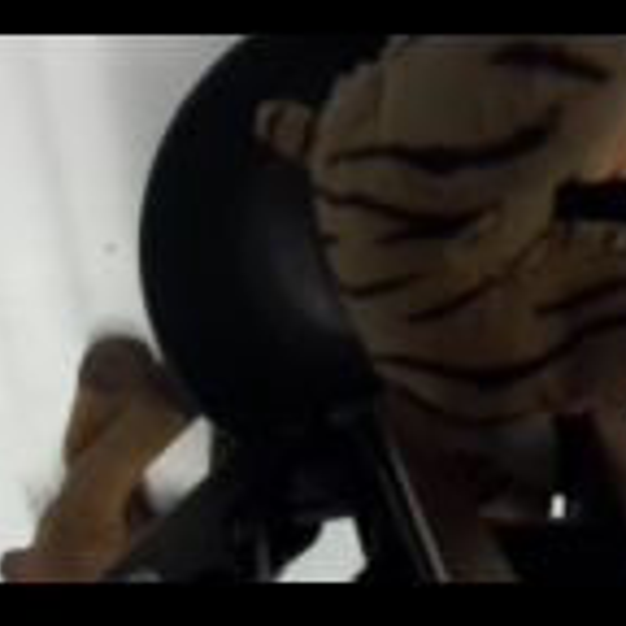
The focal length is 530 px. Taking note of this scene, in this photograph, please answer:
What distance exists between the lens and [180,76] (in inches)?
8.51

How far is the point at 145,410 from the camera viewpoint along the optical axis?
0.228 m

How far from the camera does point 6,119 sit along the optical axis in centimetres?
21.9

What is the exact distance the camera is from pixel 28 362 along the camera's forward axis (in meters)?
0.249

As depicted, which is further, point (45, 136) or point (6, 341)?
point (6, 341)

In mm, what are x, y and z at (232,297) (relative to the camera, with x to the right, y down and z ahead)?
(-32, -6, 213)

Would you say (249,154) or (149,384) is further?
(149,384)

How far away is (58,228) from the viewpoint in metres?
0.232

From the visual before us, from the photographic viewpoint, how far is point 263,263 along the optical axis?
0.737 feet

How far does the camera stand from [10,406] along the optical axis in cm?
25.5

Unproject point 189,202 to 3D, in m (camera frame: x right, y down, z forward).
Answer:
(-0.043, -0.039, 0.186)

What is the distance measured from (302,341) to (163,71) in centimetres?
12.4

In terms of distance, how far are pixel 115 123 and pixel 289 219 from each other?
81mm

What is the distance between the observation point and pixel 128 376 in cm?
23.1

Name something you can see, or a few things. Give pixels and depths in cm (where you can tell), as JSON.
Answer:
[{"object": "brown plush", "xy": [102, 454], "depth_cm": 22.4}, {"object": "black bowl", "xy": [232, 267], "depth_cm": 21.5}, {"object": "tiger", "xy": [506, 236]}]

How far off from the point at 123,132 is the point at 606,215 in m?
0.192

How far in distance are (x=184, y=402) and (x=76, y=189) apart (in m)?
0.102

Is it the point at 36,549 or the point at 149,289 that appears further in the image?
the point at 36,549
